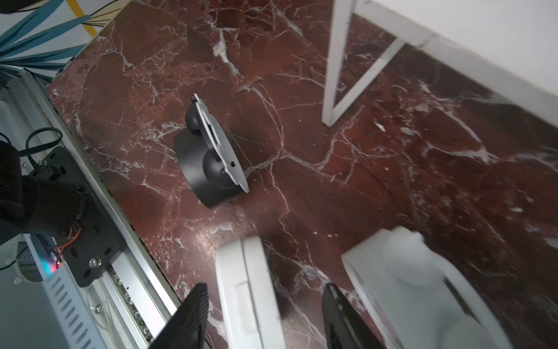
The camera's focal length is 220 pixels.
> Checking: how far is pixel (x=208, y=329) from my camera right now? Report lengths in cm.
24.4 cm.
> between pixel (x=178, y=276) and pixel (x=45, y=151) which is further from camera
Pixel (x=45, y=151).
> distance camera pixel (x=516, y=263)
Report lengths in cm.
22.3 cm.
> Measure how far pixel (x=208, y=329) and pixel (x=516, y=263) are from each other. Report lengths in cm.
30.8 cm.
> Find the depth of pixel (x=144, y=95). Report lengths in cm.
32.9 cm.
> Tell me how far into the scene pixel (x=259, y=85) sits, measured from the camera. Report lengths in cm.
30.3 cm.
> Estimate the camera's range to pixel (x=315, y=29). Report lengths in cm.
31.0 cm.
